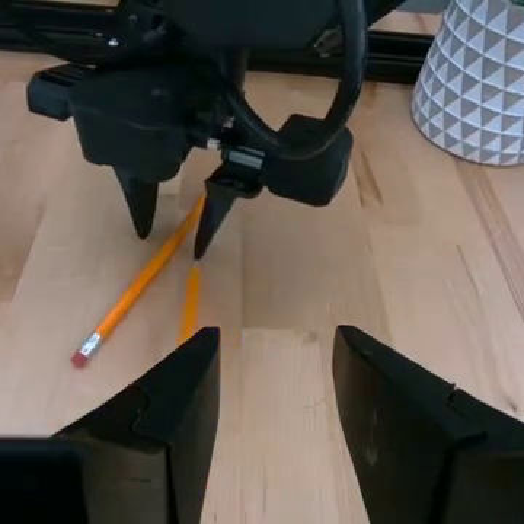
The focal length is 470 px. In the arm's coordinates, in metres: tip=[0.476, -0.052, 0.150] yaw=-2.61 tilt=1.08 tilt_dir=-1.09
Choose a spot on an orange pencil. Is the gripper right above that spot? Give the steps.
Orange pencil: pixel (82, 355)
Where the gripper would land: (231, 520)
Error right in the picture ≈ -0.085 m
Error up in the picture ≈ 0.081 m
Picture right, in the arm's axes = (cos(yaw), sin(yaw)) = (cos(-2.61), sin(-2.61)) = (-0.862, -0.507)
Picture up, in the arm's axes = (-sin(yaw), cos(yaw)) = (0.507, -0.862)
Move = error right * picture right + error up * picture up = -0.085 * (-0.862, -0.507) + 0.081 * (0.507, -0.862) = (0.114, -0.027) m
Target = tip + move = (0.476, -0.052) + (0.114, -0.027) = (0.590, -0.079) m
Distance to move = sqrt(0.114^2 + (-0.027)^2) = 0.117 m
Lined up (within 0.02 m)? 0.117 >= 0.02, so no
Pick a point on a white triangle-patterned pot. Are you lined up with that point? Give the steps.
White triangle-patterned pot: pixel (515, 64)
Where the gripper would land: (231, 520)
Error right in the picture ≈ 0.200 m
Error up in the picture ≈ 0.279 m
Picture right, in the arm's axes = (cos(yaw), sin(yaw)) = (cos(-2.61), sin(-2.61)) = (-0.862, -0.507)
Picture up, in the arm's axes = (-sin(yaw), cos(yaw)) = (0.507, -0.862)
Move = error right * picture right + error up * picture up = 0.200 * (-0.862, -0.507) + 0.279 * (0.507, -0.862) = (-0.031, -0.342) m
Target = tip + move = (0.476, -0.052) + (-0.031, -0.342) = (0.445, -0.394) m
Distance to move = sqrt((-0.031)^2 + (-0.342)^2) = 0.343 m
Lined up (within 0.02 m)? 0.343 >= 0.02, so no
